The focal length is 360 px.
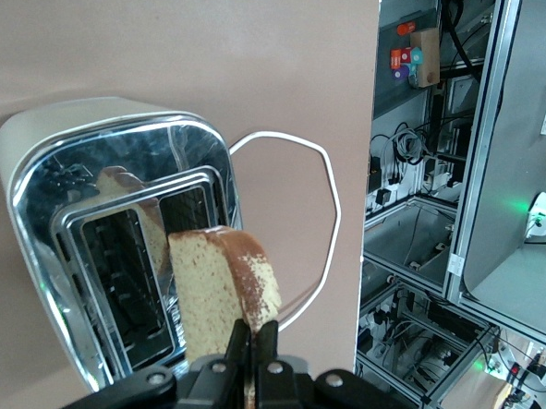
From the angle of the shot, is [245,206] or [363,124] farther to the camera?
[363,124]

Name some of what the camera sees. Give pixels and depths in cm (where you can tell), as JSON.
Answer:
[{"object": "toaster", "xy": [113, 256], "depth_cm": 27.2}, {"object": "bread", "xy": [222, 287], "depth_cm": 16.8}, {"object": "white cord", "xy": [337, 213]}]

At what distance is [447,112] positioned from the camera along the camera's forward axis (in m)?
2.05

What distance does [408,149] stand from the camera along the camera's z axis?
1913 mm

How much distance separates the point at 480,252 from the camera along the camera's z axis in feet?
4.28

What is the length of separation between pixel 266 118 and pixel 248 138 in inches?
1.69

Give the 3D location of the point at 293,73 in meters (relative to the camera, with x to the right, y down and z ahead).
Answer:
(0.030, -0.191, 0.523)

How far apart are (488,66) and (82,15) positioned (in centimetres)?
104.7

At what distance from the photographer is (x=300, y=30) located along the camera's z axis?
509 millimetres

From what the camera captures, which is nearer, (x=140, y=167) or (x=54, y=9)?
(x=140, y=167)

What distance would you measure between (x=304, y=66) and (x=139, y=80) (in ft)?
0.81

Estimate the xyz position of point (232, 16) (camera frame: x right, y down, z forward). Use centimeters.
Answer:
(-4.9, -23.0, 44.0)

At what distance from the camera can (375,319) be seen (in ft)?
7.47

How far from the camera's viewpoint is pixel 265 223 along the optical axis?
57.4cm

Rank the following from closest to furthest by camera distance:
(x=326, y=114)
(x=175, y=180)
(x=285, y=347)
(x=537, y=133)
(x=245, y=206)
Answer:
1. (x=175, y=180)
2. (x=245, y=206)
3. (x=326, y=114)
4. (x=285, y=347)
5. (x=537, y=133)

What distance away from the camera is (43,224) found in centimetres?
21.8

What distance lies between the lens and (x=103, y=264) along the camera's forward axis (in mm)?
260

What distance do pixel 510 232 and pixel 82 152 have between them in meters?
1.67
